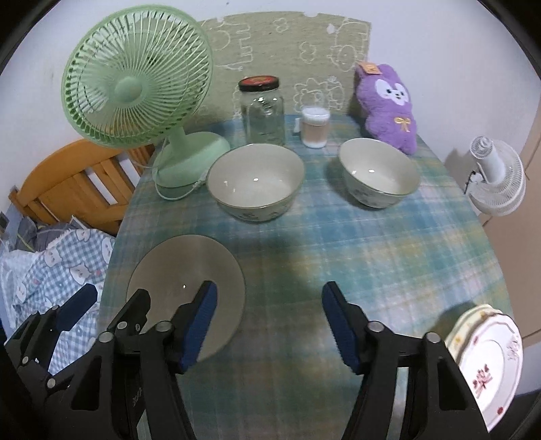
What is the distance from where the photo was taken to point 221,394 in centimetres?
17.0

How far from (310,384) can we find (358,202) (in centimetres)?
25.8

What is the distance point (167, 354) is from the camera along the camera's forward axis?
61mm

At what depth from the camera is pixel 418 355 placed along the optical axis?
0.06 meters

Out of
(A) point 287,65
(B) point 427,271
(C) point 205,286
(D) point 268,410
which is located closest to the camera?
(C) point 205,286

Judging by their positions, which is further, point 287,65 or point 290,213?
point 287,65

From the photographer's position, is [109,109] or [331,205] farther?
[331,205]

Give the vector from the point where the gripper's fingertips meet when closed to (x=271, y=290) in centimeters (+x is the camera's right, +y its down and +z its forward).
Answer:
(0.2, 3.1, 10.7)

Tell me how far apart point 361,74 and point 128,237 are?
0.56m

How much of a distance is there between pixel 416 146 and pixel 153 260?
1.748 feet

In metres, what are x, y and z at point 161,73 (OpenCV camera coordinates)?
(-0.123, -0.181, 0.163)

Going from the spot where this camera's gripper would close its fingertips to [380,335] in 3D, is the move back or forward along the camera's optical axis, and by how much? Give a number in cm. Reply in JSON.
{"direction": "back", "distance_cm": 6.3}

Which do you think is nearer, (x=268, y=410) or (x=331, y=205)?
(x=268, y=410)

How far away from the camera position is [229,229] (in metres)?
0.29

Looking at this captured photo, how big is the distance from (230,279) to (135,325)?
0.316 feet

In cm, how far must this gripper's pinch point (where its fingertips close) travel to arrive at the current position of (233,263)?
6.1

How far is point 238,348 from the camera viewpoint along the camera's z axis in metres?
0.20

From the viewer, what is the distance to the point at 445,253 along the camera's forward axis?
0.23 meters

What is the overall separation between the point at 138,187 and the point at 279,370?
40.8 centimetres

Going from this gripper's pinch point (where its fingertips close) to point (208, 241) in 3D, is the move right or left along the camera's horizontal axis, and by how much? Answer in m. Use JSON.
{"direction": "left", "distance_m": 0.059}

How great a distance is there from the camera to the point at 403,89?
30.6 cm

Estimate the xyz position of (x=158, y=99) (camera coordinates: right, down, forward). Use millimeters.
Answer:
(-134, -160, 189)

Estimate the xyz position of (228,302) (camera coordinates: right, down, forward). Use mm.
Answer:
(-35, 61, 170)

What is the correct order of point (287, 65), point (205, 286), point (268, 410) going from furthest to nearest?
point (287, 65) > point (268, 410) > point (205, 286)

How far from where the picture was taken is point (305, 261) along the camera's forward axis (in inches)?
9.98

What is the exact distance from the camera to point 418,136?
16.37 inches
